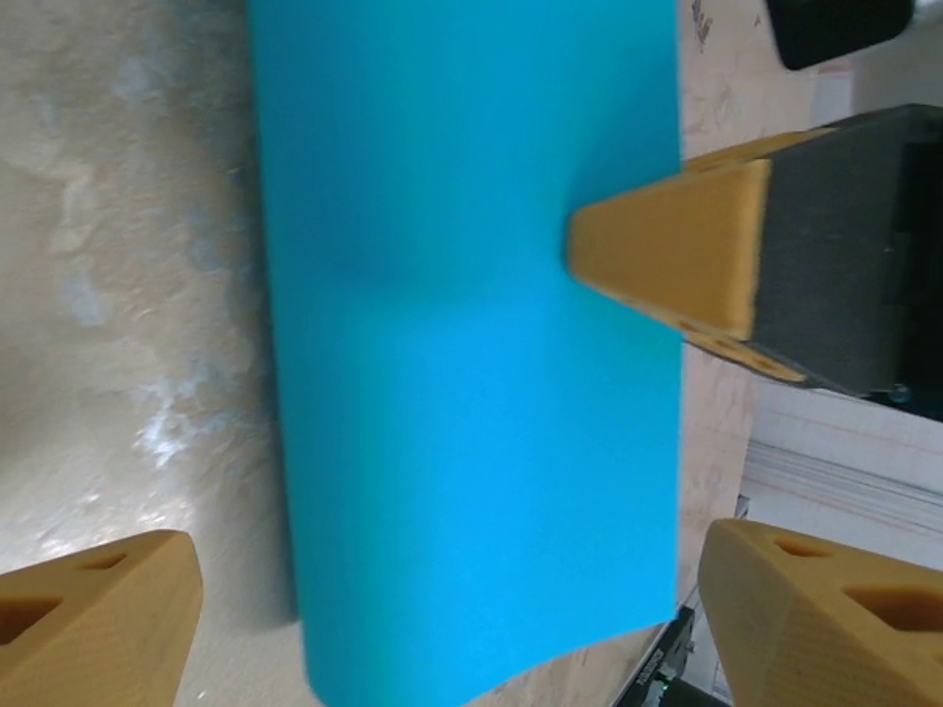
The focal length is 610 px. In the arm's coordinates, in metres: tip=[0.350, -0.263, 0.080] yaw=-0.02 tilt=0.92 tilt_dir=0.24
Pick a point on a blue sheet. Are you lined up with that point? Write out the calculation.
Blue sheet: at (478, 411)
Where the gripper would land, going straight down: (213, 440)
Gap right in the image ≈ 0.035 m
Gap up in the image ≈ 0.008 m
Image right, in the arm's axes = (cos(yaw), sin(yaw)) = (cos(-0.02), sin(-0.02)) = (1.000, -0.020)
Image up, in the arm's axes = (-sin(yaw), cos(yaw)) = (0.020, 1.000)
Move = gap right × image right + gap up × image up = 0.035 × (1.000, -0.020) + 0.008 × (0.020, 1.000) = (0.035, 0.007) m
Goal = tip + move = (0.350, -0.263) + (0.035, 0.007) = (0.385, -0.256) m
Distance to move = √(0.035² + 0.007²) = 0.036 m
Lined up (within 0.02 m)? 0.036 ≥ 0.02, so no
